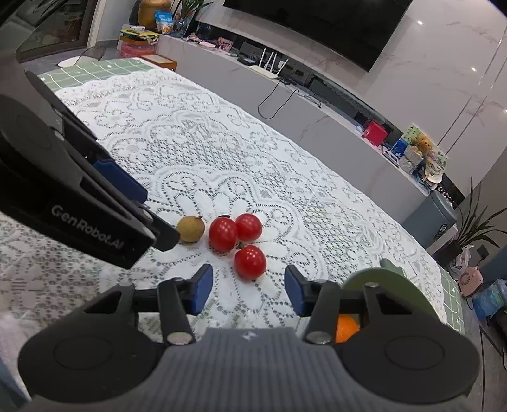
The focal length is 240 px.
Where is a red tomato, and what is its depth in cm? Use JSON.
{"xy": [222, 229], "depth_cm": 22.4}
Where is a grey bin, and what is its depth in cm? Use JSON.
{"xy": [435, 212], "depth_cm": 105.4}
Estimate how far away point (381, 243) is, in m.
0.377
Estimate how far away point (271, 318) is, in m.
0.206
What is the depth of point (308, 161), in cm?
46.4
